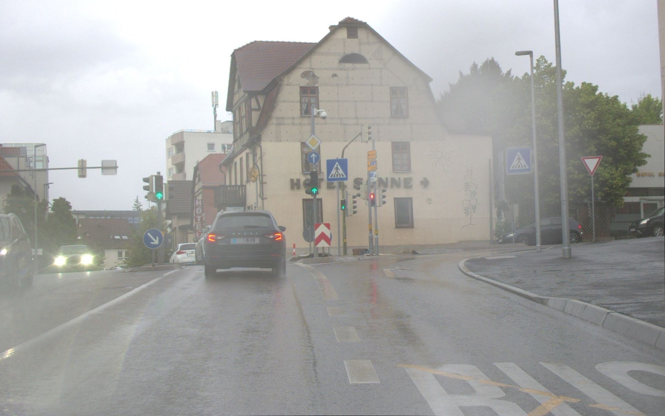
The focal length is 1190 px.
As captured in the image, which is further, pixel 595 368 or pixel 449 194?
pixel 449 194

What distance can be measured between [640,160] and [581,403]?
6116 centimetres

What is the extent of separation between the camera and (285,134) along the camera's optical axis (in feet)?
208

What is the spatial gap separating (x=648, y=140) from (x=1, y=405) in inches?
2433

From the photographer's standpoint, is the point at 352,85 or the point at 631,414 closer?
the point at 631,414

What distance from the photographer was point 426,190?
64.9 m

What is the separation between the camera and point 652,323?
12.8 metres

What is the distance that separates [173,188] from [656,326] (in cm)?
2819

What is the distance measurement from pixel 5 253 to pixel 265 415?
53.6 ft

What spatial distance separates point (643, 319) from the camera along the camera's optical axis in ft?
43.4

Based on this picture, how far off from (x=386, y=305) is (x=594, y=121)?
103 ft

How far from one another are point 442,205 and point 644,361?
54.1 m

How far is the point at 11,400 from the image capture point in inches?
359

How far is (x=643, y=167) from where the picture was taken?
2643 inches

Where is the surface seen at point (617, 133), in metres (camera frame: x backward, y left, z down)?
(-68.03, -16.47, -4.00)

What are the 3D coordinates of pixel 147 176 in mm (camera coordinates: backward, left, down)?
(-35025, 5404, -799)

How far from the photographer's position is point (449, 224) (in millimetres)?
64928

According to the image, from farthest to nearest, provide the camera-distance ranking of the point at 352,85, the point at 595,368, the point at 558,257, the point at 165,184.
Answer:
the point at 352,85 → the point at 165,184 → the point at 558,257 → the point at 595,368

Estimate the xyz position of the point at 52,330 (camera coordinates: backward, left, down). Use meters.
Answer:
(-14.56, 3.41, 1.54)

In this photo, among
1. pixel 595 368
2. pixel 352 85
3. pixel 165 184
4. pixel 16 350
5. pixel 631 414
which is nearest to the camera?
pixel 631 414

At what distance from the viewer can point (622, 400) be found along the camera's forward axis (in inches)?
351

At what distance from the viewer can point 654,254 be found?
30617mm

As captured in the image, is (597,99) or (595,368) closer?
(595,368)
